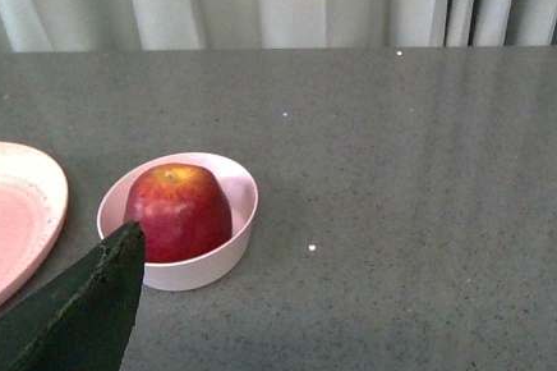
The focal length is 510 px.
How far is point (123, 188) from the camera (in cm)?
41.9
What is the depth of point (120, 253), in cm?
8.8
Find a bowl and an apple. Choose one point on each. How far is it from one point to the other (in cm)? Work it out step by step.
Bowl: pixel (192, 274), depth ≈ 35.3 cm
Apple: pixel (180, 207), depth ≈ 35.0 cm
Offset across the image ≈ 4.7 cm
Depth offset = 35.3 − 35.0 = 0.3 cm
Total distance = √(offset across the image² + depth offset²) = √(4.7² + 0.3²) = 4.7 cm
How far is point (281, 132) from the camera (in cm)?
55.3
